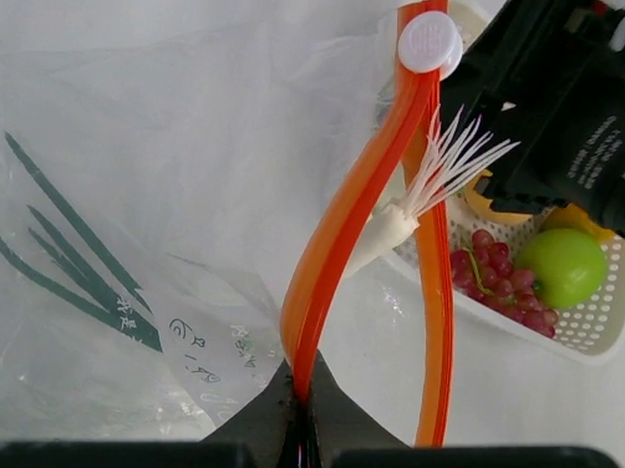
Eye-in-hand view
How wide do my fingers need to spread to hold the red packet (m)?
There isn't a red packet in this view.

